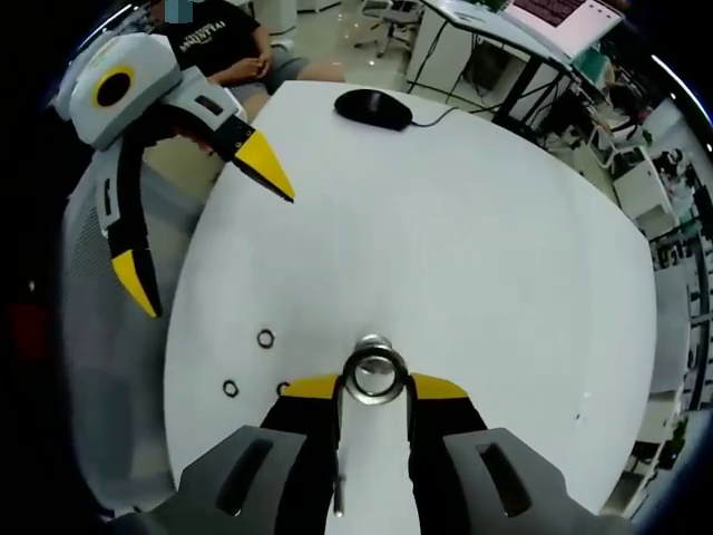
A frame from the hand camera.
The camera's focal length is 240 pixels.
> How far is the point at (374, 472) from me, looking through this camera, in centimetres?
Relative to the camera, the point at (374, 472) sits at a depth of 18.0 cm.
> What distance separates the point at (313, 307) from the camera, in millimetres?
The estimated depth of the point at (313, 307) from the camera is 217 mm.
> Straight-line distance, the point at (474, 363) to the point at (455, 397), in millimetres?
The distance from the point at (474, 363) to the point at (455, 397) is 166 mm.
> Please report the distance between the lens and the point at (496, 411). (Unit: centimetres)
The z-distance from the camera to the point at (496, 411) is 20.4 cm.
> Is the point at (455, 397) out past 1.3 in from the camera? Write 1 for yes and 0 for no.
1
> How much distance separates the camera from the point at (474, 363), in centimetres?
From the lens, the point at (474, 363) is about 21.6 cm away.
